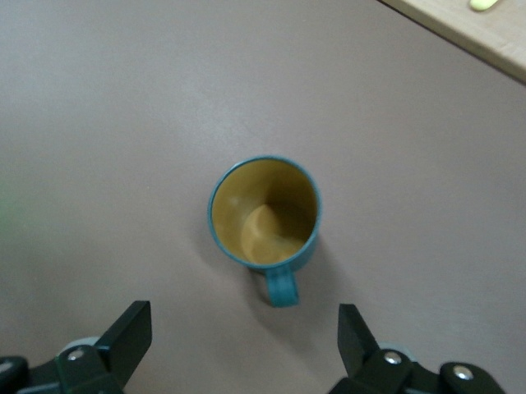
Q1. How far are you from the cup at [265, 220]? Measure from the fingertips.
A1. Distance is 16.0 cm.

